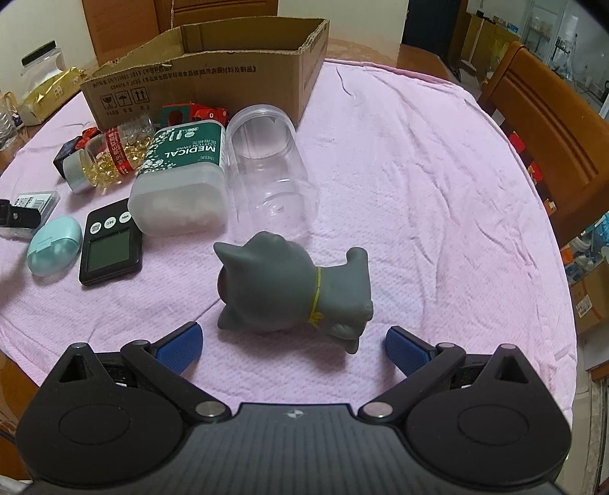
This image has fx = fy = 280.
From the camera's point of view, is pixel column 365, row 356 more than 7 centimetres away? True or false?
true

Can you tell how far pixel column 276, row 359 is from the camera in centimeters? Answer in a sentence.
The depth at pixel column 276, row 359 is 14.2 centimetres.

What's the depth of pixel column 507, row 141 in this frame in centimeters? Answer in a sentence.
Pixel column 507, row 141 lies at roughly 26.2 centimetres from the camera.

